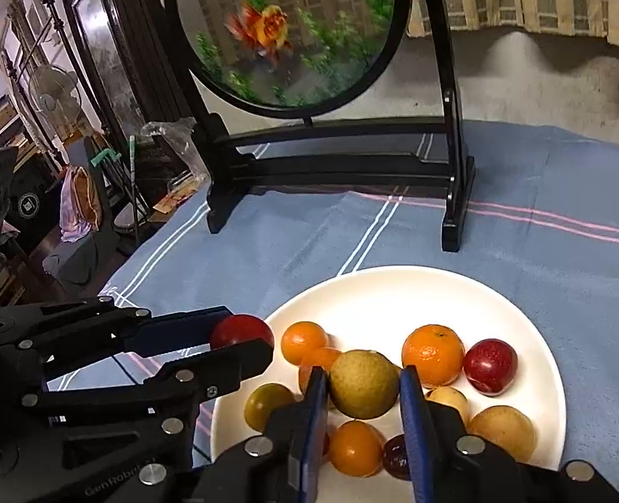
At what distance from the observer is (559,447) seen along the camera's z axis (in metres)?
0.15

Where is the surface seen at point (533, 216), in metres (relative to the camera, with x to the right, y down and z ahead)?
(0.230, -0.041, 0.323)

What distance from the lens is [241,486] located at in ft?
0.21

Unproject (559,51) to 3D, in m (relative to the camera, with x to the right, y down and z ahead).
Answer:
(0.584, -0.524, 0.639)

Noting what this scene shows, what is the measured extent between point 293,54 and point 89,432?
0.38 meters

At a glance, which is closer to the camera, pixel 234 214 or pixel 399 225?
pixel 399 225

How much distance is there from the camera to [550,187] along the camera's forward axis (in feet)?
1.12

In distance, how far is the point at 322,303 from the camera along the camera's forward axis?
0.32 metres

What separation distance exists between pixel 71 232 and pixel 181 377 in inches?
88.61

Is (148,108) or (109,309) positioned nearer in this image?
(109,309)

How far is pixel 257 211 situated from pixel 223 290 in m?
0.14

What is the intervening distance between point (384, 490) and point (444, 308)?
0.497ft

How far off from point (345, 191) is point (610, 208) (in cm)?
32.5

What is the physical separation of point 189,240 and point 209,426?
0.993 feet

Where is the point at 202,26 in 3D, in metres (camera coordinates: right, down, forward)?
(-0.141, -0.276, 0.370)

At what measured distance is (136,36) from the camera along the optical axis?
117.8 centimetres

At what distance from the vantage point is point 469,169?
0.40 metres

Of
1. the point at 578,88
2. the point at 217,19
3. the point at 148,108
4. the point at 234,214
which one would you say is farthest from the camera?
the point at 148,108

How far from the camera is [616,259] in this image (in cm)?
24.3

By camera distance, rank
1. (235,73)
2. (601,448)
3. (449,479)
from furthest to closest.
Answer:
(235,73), (601,448), (449,479)

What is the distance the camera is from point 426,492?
61mm

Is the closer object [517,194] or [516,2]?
[517,194]

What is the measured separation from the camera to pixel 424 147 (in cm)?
49.4
